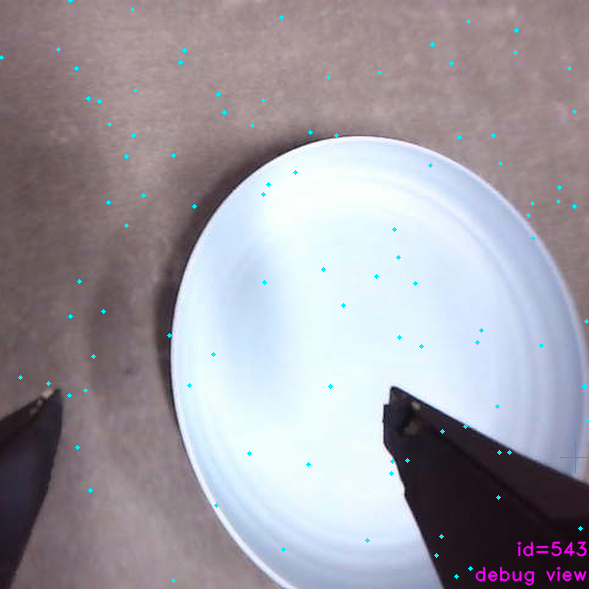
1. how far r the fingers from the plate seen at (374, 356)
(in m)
0.147
